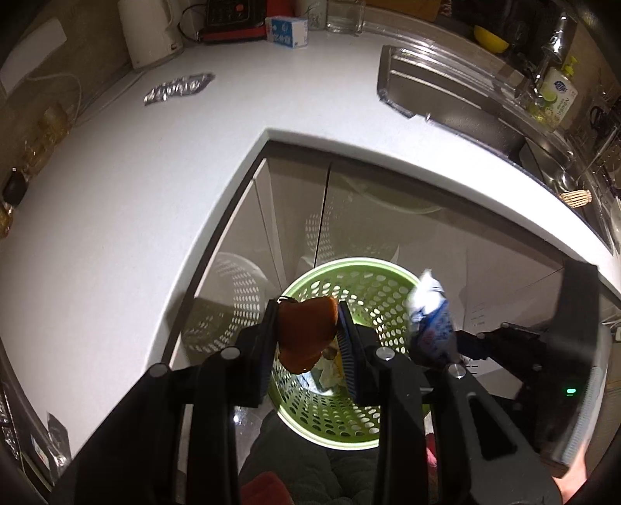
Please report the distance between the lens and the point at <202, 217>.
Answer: 17.7cm
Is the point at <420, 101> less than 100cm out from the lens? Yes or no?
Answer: yes
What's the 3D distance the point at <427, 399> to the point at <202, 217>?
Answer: 18.5cm
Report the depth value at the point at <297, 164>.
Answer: 27.6cm
